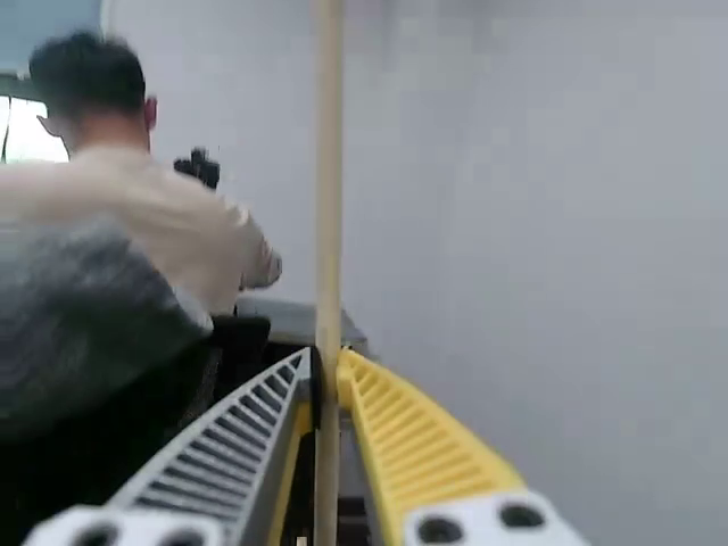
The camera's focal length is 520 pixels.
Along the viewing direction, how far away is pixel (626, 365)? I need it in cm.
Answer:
It's roughly 88.3 centimetres from the lens.
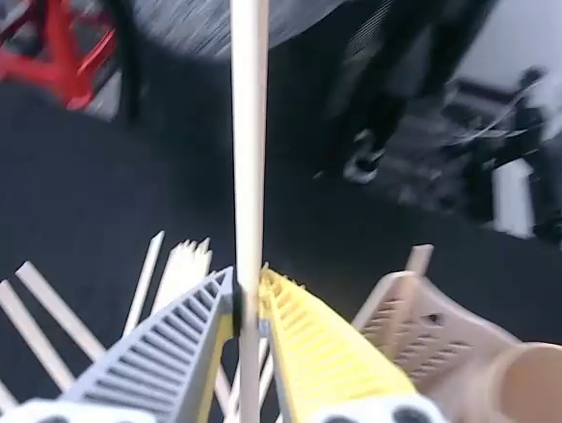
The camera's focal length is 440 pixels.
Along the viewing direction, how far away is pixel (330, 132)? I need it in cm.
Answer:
It's roughly 71.4 centimetres from the lens.
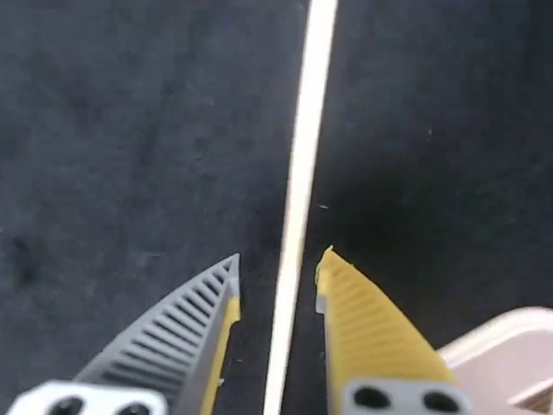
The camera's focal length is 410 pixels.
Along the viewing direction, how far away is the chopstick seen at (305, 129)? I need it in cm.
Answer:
It's roughly 11.6 centimetres from the lens.
